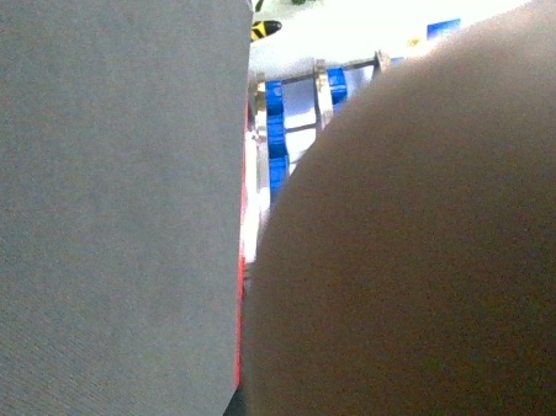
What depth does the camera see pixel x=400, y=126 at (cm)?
6.1
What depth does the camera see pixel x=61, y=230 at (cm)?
30.8
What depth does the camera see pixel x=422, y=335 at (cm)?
5.3
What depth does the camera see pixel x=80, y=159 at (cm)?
34.7
